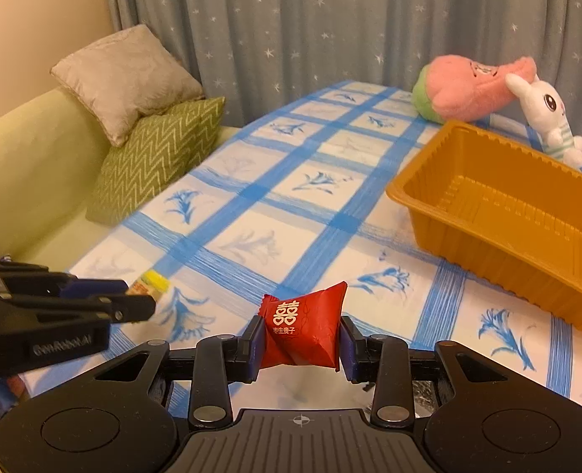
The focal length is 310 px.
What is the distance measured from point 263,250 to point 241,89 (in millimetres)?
934

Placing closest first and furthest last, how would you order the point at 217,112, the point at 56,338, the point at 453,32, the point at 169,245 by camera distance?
the point at 56,338
the point at 169,245
the point at 453,32
the point at 217,112

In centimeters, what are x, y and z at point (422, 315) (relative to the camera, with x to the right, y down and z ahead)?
(10.2, 6.1, 22.3)

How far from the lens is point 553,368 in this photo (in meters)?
0.165

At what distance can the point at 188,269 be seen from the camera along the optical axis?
0.899ft

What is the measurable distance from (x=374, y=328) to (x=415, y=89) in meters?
0.467

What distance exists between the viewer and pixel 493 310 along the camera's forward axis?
217mm

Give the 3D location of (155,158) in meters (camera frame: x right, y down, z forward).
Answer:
(-0.369, -0.214, 0.782)

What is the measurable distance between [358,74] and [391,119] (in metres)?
0.335

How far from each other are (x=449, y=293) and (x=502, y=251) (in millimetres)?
59

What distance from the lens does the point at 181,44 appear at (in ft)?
3.223

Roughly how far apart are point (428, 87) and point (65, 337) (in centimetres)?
56.5

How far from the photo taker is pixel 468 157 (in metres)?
0.342

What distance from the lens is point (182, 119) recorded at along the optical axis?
80.0cm

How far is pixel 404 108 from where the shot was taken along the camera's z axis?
22.15 inches

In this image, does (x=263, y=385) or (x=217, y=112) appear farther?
(x=217, y=112)

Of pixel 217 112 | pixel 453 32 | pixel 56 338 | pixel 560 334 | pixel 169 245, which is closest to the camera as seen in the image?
pixel 56 338

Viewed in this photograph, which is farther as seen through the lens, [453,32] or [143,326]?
[453,32]

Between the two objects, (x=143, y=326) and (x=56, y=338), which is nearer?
(x=56, y=338)

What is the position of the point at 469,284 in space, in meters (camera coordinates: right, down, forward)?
(0.155, 0.041, 0.239)

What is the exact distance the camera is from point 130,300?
6.48 inches

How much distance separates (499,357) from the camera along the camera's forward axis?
18.5 cm

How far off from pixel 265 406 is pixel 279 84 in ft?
2.995
